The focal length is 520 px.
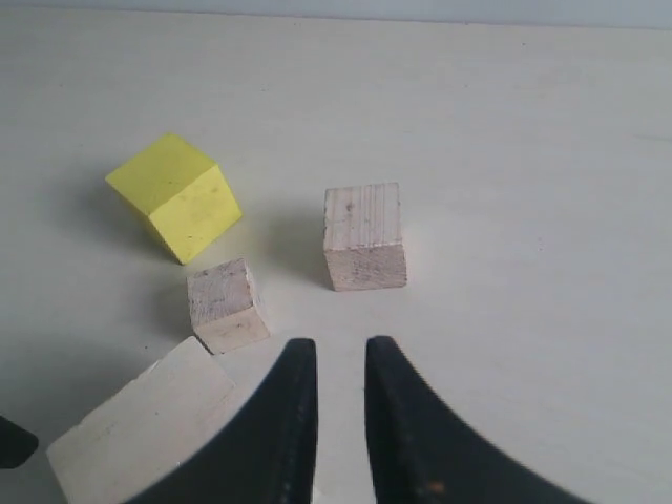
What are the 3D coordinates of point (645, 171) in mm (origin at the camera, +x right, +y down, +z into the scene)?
(218, -43, 367)

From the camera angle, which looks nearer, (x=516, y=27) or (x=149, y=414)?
(x=149, y=414)

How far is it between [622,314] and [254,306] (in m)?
0.219

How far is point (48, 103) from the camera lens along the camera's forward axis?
0.563m

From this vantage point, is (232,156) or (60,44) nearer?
(232,156)

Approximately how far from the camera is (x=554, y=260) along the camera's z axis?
33.8cm

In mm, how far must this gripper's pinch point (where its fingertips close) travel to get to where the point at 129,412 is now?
162

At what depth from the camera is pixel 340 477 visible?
0.283 meters

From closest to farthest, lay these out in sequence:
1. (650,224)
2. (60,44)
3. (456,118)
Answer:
1. (650,224)
2. (456,118)
3. (60,44)

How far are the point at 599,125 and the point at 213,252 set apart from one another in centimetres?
31.1

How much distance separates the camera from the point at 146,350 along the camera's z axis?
0.356 m

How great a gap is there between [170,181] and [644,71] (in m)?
0.385

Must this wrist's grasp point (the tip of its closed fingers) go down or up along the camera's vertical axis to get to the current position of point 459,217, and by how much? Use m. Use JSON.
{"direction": "up", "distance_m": 0.044}

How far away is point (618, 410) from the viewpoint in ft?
0.911

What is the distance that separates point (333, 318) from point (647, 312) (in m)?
0.188

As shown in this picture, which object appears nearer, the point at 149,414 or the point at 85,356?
the point at 149,414

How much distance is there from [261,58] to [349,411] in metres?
0.381

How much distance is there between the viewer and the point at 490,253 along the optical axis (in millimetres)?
350

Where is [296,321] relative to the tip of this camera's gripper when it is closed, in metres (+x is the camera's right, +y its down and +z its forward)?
(-0.027, 0.026, 0.226)

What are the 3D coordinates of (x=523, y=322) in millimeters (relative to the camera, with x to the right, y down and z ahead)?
(115, 55, 317)

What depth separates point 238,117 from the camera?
1.611 ft

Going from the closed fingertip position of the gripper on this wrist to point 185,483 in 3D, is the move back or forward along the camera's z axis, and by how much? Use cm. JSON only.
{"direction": "back", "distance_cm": 5.5}

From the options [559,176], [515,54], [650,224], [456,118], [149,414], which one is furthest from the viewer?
[515,54]

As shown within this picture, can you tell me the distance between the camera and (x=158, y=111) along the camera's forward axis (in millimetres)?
519

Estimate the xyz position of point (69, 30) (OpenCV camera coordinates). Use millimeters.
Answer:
(-330, -251, 651)

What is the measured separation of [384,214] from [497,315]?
0.094 metres

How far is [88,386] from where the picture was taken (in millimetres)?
348
